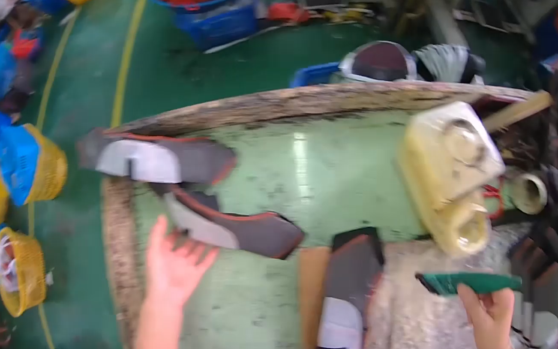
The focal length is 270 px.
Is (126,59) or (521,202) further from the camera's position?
(126,59)

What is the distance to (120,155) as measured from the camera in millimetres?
371

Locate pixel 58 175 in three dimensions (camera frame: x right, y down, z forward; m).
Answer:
(-1.355, -0.035, 1.224)

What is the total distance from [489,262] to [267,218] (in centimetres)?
39.0

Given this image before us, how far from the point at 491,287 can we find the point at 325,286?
0.234 metres

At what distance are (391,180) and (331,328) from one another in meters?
0.254

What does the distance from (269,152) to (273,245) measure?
0.151 metres

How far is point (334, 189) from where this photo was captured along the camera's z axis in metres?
0.423

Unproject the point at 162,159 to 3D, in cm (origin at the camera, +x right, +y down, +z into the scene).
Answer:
(-18.2, -2.6, 38.8)

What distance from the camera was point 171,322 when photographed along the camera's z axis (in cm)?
27.2

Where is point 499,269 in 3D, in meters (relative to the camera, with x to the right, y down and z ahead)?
(0.393, 0.157, 0.329)

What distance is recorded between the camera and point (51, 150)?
1210 millimetres

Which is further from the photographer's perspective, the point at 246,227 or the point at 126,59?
the point at 126,59

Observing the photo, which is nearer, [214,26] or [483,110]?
[483,110]

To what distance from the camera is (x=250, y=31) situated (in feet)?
4.157

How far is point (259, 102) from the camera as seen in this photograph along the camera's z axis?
0.377 metres

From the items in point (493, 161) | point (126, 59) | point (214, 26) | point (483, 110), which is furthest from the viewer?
point (126, 59)

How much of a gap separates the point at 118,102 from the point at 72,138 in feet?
1.190

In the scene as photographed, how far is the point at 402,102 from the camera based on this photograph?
40.2 centimetres

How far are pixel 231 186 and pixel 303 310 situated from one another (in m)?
0.228

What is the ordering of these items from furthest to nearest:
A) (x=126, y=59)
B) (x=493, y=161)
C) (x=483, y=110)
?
1. (x=126, y=59)
2. (x=483, y=110)
3. (x=493, y=161)

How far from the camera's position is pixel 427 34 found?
1123 millimetres

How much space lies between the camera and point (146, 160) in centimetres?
37.6
